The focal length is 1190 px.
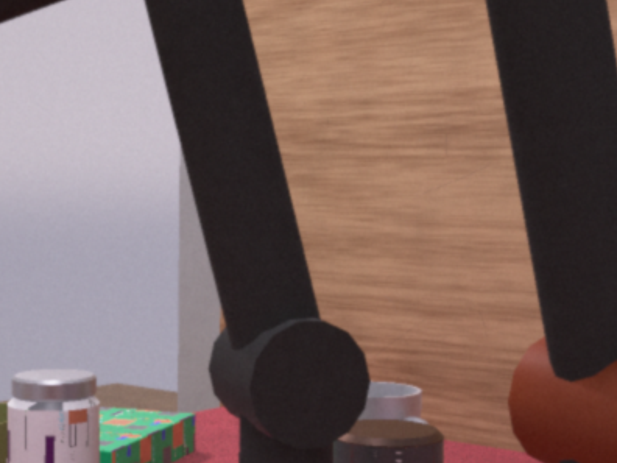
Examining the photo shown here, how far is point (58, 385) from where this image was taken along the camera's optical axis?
815 millimetres

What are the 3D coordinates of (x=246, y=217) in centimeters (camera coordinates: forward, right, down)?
(63.4, -3.3, -0.7)

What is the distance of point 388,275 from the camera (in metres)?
1.34

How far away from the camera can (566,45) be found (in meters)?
0.48

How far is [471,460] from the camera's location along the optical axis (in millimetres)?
1200

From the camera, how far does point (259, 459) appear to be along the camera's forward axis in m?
0.65

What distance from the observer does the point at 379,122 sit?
1343 mm

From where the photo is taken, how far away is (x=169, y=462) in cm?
115.8

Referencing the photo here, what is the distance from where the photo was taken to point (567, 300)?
19.86 inches

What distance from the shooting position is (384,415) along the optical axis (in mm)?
894
